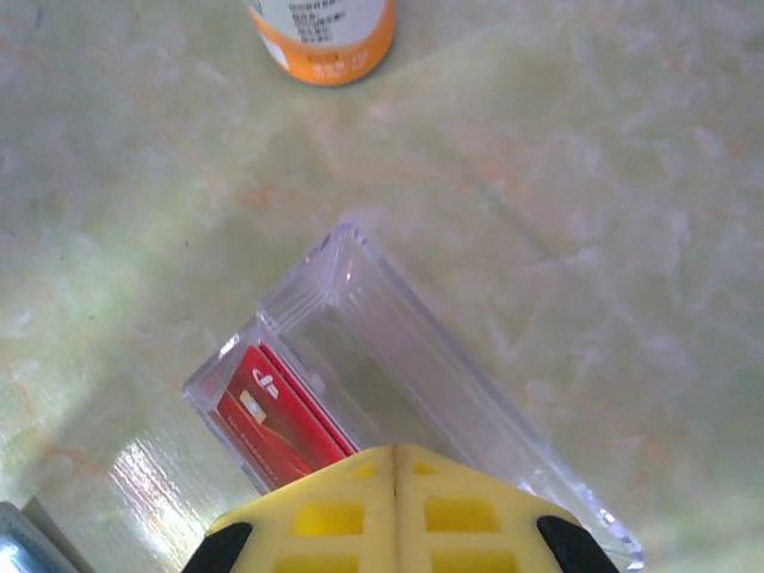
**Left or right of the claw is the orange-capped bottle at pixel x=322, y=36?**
Left for the orange-capped bottle at pixel x=322, y=36.

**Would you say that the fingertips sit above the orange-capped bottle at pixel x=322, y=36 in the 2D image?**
No.

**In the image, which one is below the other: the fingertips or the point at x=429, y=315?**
The fingertips appear below the point at x=429, y=315 in the image.

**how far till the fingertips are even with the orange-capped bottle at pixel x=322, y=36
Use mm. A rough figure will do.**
Looks like 106mm.

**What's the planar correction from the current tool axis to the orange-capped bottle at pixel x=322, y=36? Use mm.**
You'd move 23mm left and 84mm up.

